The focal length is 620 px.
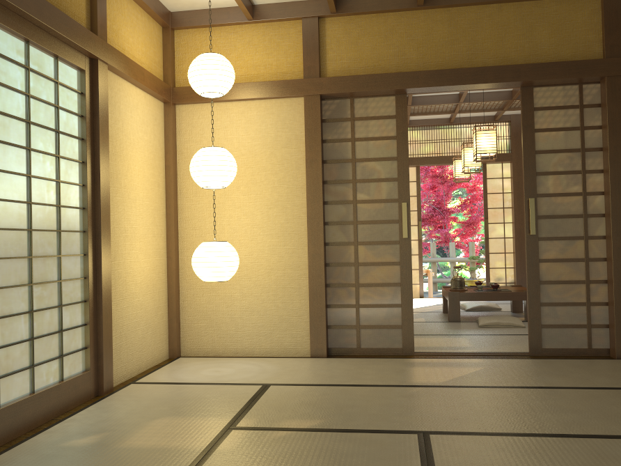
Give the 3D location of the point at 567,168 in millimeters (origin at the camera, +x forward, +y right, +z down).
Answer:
(5142, 2116, -535)

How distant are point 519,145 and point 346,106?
18.6 feet

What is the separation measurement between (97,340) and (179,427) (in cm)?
110

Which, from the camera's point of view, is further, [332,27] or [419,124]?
[419,124]

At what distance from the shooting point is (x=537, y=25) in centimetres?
506

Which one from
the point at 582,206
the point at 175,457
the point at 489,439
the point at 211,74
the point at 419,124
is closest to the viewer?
the point at 175,457

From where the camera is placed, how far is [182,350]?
17.8 feet

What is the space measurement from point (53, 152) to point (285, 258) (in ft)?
7.37

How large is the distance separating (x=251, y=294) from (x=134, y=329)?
3.59 feet

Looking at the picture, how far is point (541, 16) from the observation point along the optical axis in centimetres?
506

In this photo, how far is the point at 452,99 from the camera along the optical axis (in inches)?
347

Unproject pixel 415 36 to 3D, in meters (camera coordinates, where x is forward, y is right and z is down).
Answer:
(5.19, 0.88, -1.65)

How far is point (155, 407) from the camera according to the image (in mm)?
3687

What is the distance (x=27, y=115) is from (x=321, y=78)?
2567 mm

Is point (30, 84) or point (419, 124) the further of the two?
point (419, 124)

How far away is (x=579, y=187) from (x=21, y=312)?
4.27 meters

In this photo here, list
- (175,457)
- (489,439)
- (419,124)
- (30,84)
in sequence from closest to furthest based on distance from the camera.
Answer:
(175,457), (489,439), (30,84), (419,124)

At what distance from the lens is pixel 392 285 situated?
531 cm

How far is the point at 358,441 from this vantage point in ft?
9.79

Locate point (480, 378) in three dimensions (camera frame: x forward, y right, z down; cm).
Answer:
(428, 117, 100)

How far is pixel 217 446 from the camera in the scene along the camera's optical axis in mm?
2938

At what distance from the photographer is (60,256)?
366 centimetres

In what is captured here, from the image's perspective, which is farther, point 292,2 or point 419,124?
point 419,124
